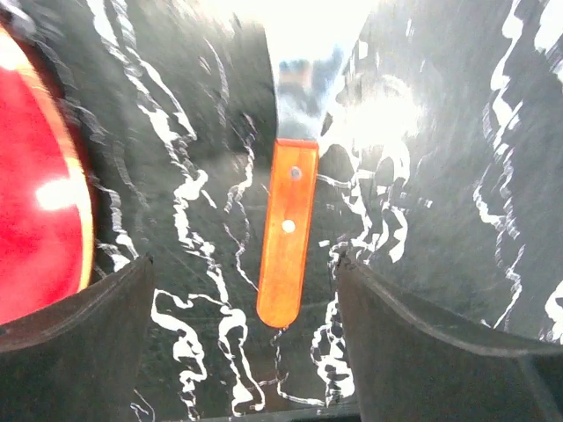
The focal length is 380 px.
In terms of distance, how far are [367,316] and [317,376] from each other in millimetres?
198

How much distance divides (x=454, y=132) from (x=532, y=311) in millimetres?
138

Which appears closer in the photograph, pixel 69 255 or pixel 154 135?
pixel 154 135

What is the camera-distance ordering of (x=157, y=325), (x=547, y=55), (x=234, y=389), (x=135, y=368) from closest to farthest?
(x=135, y=368) < (x=547, y=55) < (x=157, y=325) < (x=234, y=389)

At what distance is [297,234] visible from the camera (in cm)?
21.3

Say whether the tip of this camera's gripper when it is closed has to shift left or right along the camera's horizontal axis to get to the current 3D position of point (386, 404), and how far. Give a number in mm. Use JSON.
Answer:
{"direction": "right", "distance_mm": 46}

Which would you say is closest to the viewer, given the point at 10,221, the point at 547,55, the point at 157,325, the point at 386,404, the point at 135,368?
the point at 386,404

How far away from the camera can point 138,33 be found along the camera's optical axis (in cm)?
18.1

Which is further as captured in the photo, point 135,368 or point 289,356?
point 289,356

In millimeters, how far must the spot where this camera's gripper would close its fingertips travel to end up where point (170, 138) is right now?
92

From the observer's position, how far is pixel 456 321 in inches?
3.48

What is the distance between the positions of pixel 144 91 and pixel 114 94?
0.054 feet

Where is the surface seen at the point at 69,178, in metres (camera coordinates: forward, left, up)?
(0.211, 0.122, 0.019)

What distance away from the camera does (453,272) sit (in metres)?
0.24

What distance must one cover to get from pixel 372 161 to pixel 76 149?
16.4 cm

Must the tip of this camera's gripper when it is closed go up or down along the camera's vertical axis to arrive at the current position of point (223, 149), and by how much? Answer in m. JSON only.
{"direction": "up", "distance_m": 0.053}

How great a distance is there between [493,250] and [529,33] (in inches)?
4.64

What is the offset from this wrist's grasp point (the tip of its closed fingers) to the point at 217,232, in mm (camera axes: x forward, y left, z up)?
(83, 19, 6)

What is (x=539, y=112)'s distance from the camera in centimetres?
20.1

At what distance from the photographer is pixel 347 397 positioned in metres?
0.29

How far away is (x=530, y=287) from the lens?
249 millimetres

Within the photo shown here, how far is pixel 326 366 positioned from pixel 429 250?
11.5 cm

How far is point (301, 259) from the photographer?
0.722 ft

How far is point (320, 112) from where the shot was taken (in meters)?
0.20

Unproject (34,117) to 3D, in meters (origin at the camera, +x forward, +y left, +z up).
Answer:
(0.195, 0.133, 0.051)

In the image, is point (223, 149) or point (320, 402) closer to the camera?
point (223, 149)

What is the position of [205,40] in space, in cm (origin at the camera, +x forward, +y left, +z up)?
(18.3, 3.7, 8.3)
